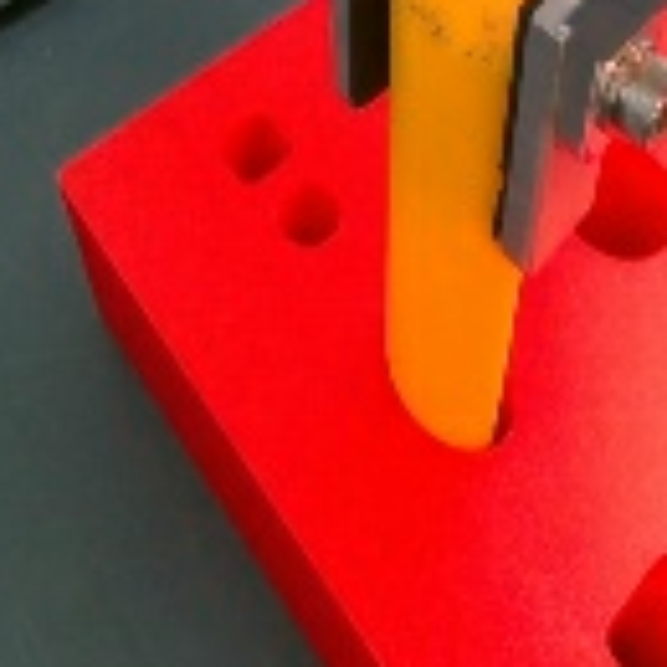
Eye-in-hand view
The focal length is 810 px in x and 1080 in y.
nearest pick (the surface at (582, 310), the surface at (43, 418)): the surface at (582, 310)
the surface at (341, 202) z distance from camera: 0.227 metres
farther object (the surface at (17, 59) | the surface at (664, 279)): the surface at (17, 59)
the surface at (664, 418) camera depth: 0.194 metres
